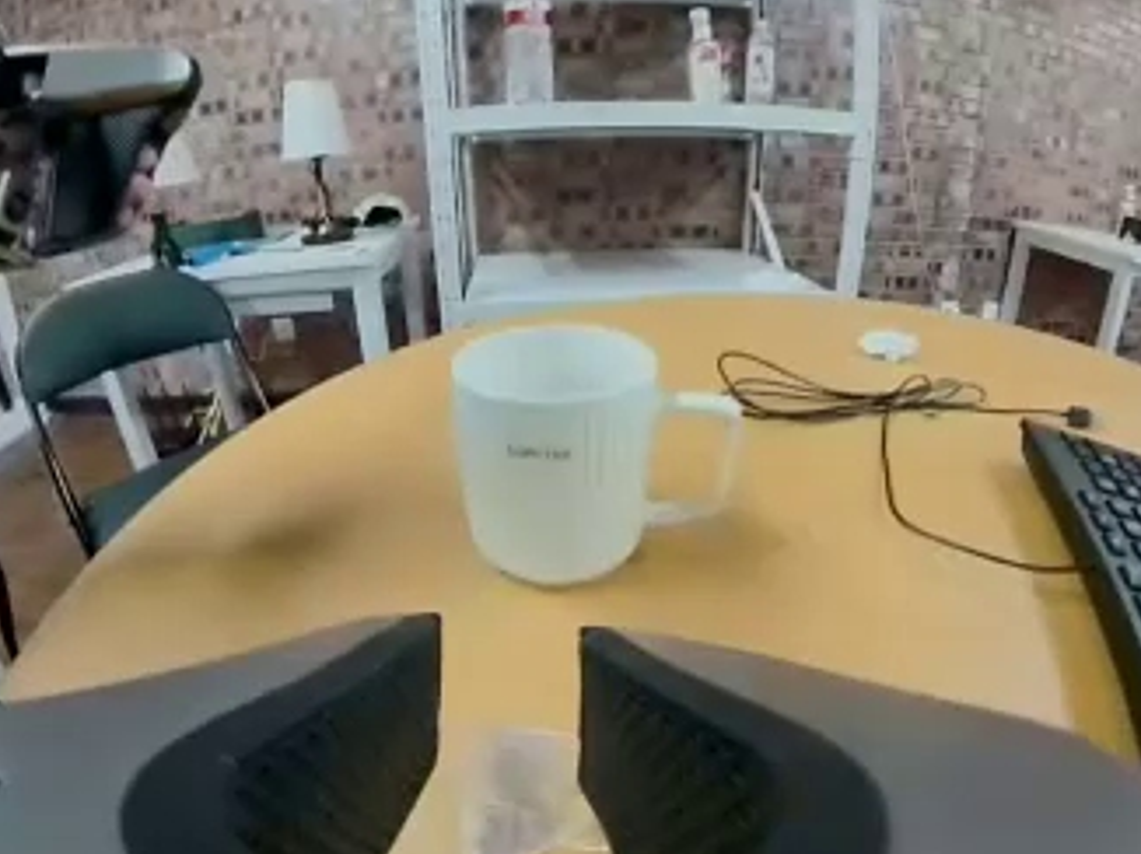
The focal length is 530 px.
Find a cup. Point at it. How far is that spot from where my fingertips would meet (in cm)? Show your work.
Where the fingertips would meet: at (492, 620), depth ~ 10.7 cm
Cup: at (554, 453), depth ~ 19.8 cm
Ahead = object depth - fingertip depth = 19.8 - 10.7 = 9.1 cm
Right of the fingertips ~ 1.8 cm
Down from the fingertips ~ -2.2 cm
Total distance = sqrt(ahead**2 + right**2 + down**2) = sqrt(9.1**2 + 1.8**2 + (-2.2)**2) = 9.5 cm
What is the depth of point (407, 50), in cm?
151.0
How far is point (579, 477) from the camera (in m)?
0.204
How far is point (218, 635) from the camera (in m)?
0.199
